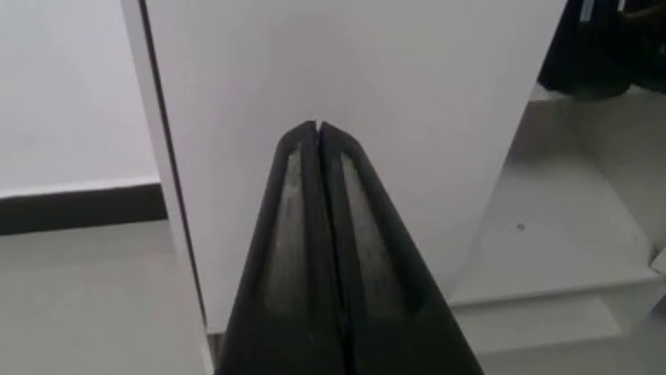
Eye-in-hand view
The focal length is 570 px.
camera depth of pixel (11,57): 57.8 cm.
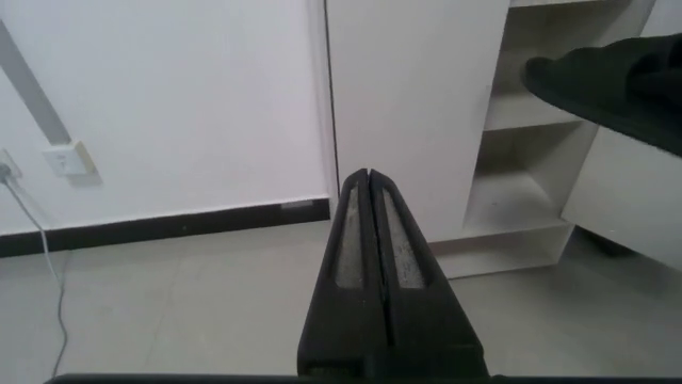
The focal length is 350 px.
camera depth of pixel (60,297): 82.8 cm.
